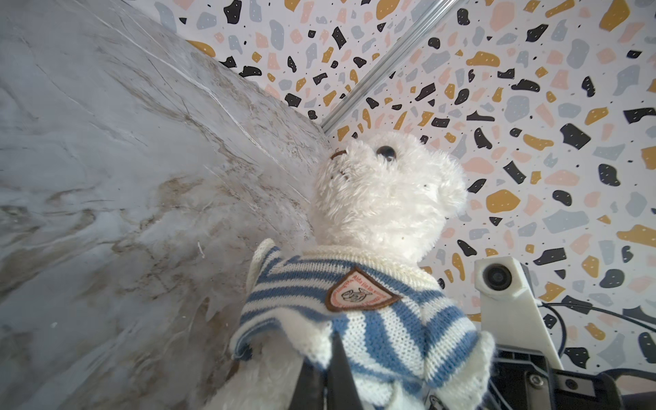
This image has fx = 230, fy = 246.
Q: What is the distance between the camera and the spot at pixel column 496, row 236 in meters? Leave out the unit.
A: 0.574
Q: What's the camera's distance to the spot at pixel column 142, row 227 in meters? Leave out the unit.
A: 0.212
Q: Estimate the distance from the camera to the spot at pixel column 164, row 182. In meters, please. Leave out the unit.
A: 0.251
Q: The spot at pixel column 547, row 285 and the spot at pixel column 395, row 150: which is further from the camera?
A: spot at pixel column 547, row 285
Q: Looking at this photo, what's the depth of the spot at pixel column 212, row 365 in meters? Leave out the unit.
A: 0.199
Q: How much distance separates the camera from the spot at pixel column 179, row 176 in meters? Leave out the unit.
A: 0.267
